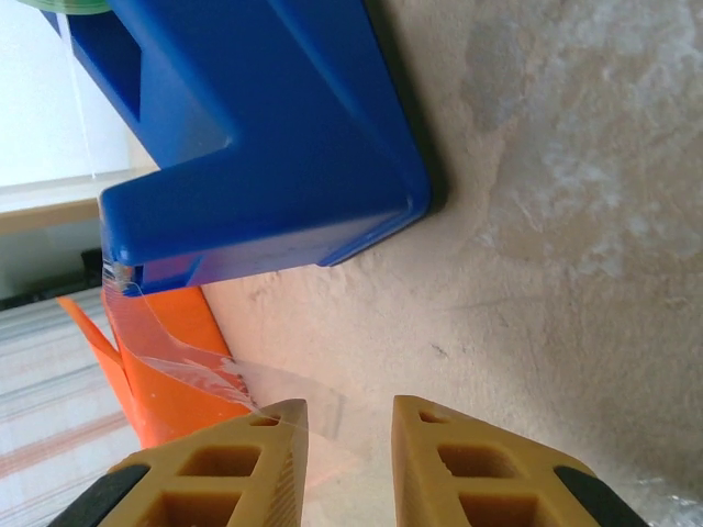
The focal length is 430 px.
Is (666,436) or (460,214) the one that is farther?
(460,214)

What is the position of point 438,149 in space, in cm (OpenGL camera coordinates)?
(1.9, 2.5, -9.7)

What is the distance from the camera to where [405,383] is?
0.441ft

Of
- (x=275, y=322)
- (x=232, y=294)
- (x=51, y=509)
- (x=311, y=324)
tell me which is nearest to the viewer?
(x=311, y=324)

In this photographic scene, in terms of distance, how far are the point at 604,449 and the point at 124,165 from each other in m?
0.75

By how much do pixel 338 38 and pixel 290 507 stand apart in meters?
0.09

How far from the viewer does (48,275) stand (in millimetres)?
3524

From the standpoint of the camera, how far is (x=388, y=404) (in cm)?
14.7

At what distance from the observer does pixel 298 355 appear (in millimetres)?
210

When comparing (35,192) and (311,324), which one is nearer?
(311,324)

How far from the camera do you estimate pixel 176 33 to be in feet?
0.26

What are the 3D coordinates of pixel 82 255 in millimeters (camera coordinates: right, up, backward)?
(-2268, 60, -3569)

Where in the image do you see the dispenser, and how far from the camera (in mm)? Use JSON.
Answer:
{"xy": [264, 143], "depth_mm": 80}

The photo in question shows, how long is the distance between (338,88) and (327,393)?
5.51 inches

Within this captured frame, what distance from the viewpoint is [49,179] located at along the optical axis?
2.064 feet

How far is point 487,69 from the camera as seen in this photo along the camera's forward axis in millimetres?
81

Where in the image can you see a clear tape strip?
(187, 357)

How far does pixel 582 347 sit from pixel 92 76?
13.7cm

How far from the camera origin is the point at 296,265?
126 mm
